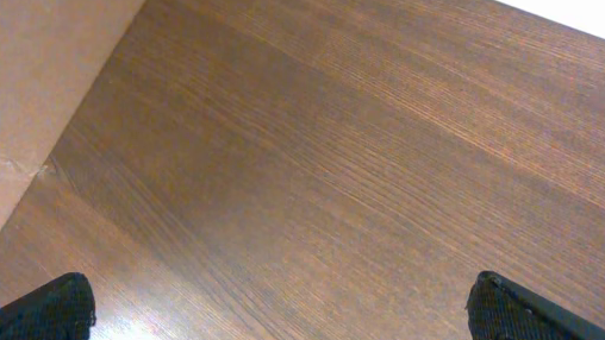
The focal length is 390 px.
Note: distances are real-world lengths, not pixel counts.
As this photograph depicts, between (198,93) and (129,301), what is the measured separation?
10.05 inches

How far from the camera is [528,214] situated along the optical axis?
364 millimetres

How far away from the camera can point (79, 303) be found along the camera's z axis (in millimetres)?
89

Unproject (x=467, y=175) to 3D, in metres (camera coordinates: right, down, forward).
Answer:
(0.159, 0.005, 0.381)

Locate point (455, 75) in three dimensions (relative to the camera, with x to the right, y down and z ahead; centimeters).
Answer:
(15.7, -9.8, 40.0)

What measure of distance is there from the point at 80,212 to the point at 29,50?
0.198 m

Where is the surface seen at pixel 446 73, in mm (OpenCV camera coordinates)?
(148, -101, 403)

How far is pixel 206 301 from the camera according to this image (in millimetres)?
417

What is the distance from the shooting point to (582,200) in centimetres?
35.7

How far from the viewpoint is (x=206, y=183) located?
1.444ft

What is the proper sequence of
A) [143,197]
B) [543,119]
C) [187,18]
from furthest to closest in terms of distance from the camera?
[187,18] → [143,197] → [543,119]

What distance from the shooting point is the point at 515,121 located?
1.248 ft

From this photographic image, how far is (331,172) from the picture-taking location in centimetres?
41.0

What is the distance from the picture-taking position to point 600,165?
35.9cm

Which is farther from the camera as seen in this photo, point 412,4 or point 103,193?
point 103,193

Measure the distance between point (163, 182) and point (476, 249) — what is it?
34.2cm

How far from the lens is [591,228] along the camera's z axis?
352 mm

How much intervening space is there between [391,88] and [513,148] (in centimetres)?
13.1

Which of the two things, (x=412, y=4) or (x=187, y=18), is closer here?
(x=412, y=4)

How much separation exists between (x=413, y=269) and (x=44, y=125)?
0.469 metres

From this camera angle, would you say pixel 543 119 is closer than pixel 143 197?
Yes

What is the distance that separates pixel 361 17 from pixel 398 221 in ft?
0.756

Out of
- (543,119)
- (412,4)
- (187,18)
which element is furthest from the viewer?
(187,18)
